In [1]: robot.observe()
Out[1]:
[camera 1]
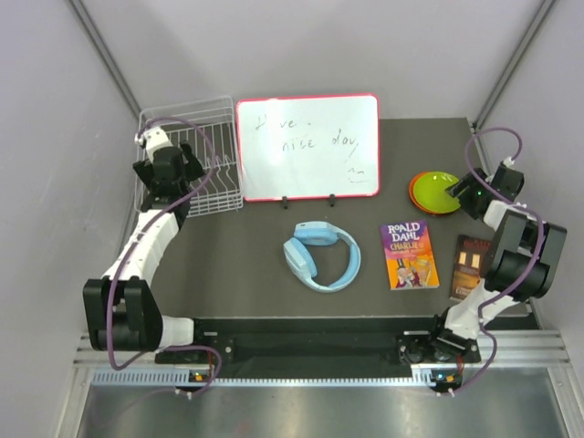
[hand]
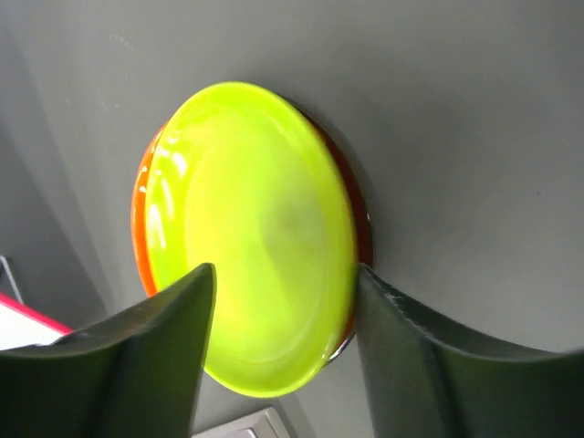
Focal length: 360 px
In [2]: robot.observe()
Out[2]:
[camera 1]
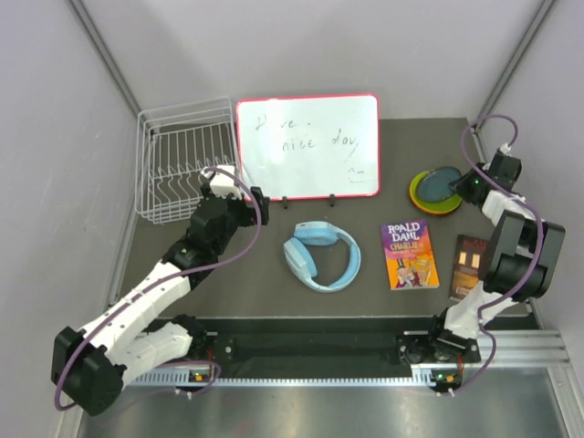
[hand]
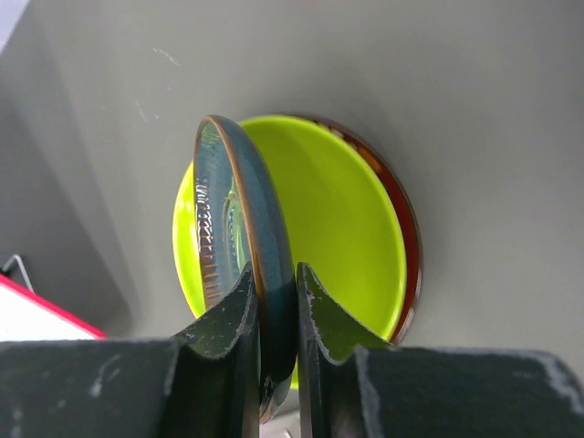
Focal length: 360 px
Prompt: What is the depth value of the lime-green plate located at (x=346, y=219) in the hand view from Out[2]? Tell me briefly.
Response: It's 0.189 meters away.

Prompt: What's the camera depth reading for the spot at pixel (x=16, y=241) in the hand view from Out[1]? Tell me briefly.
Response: About 0.382 meters.

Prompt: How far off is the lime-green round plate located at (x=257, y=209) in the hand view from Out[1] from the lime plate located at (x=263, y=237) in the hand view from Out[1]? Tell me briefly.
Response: Looks like 0.015 meters.

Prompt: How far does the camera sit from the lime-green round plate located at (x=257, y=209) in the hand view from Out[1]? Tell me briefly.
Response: It's 0.179 meters away.

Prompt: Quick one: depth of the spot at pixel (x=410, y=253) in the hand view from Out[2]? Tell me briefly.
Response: 0.174 meters from the camera.

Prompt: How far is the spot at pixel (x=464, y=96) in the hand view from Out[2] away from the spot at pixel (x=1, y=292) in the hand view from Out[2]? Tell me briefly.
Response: 0.321 meters or so.

